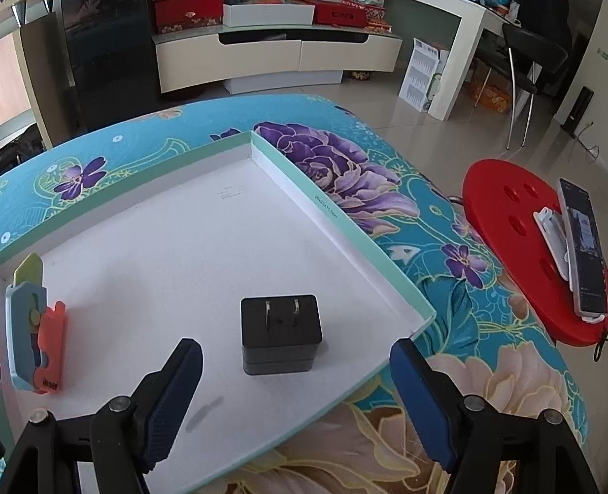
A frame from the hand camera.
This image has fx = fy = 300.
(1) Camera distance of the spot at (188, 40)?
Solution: It's about 0.925 meters away.
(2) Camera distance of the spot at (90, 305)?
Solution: It's about 0.180 meters away.
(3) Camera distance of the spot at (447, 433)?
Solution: It's about 0.062 meters away.
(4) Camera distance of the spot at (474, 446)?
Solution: It's about 0.053 meters away.
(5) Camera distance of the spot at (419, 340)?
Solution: It's about 0.190 meters away.
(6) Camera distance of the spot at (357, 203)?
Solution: It's about 0.268 meters away.
